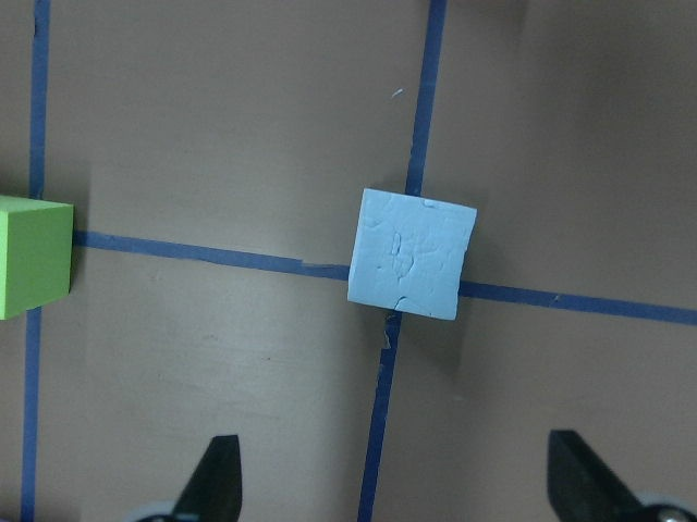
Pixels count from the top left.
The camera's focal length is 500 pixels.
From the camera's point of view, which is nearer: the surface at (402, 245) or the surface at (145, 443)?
the surface at (402, 245)
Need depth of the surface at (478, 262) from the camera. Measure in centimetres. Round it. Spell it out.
thirty-two centimetres
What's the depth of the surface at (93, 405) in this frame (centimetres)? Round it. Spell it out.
thirty-five centimetres
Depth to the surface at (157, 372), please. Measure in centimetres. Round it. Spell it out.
thirty-four centimetres
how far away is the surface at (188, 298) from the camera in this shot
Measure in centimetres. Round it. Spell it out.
thirty-three centimetres
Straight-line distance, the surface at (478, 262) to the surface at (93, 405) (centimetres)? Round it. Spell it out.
twenty-eight centimetres
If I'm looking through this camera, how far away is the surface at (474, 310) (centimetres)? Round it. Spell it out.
thirty-three centimetres
